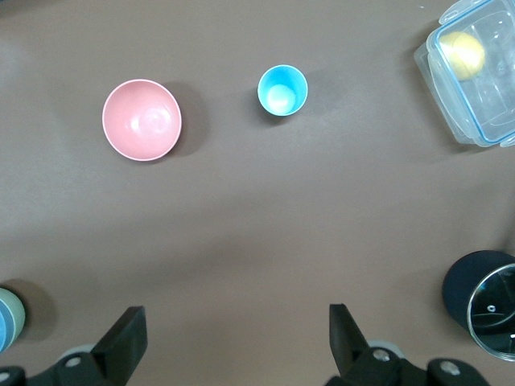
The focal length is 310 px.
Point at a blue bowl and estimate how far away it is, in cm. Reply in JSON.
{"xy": [283, 84], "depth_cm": 55.0}
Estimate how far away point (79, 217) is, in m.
0.60
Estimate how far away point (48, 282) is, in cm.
62.0
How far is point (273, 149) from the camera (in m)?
0.57
